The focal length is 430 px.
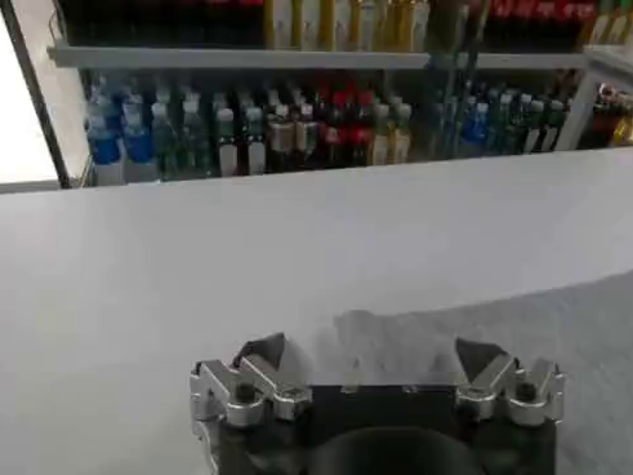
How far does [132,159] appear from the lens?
3.571 ft

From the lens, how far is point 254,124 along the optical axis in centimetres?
112.2

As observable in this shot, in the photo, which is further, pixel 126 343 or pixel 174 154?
pixel 174 154

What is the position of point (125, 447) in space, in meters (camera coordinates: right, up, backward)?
(-0.080, -0.088, -0.183)

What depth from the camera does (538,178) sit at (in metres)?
0.410

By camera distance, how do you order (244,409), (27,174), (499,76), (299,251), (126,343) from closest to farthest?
(244,409), (126,343), (299,251), (499,76), (27,174)

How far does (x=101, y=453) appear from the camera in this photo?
180mm

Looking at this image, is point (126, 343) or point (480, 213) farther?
point (480, 213)

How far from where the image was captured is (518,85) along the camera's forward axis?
4.595 feet

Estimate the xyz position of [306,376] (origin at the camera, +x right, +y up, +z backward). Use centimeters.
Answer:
(-0.5, -7.0, -21.5)

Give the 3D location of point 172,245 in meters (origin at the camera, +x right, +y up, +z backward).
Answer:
(-0.098, -0.006, -0.296)

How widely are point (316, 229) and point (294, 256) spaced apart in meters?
0.036

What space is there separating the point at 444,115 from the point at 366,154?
24.5 cm

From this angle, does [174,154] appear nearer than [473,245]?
No

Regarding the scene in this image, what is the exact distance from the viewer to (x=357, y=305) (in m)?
0.257

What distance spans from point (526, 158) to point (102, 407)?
44.3 cm

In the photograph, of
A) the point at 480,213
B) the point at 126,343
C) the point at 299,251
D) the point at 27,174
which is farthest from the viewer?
the point at 27,174

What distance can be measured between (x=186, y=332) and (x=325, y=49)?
0.997 meters

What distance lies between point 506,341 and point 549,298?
0.057 metres

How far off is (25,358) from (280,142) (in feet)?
3.254

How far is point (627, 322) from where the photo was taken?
0.253m

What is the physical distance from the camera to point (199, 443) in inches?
7.29

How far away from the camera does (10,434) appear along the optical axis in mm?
187
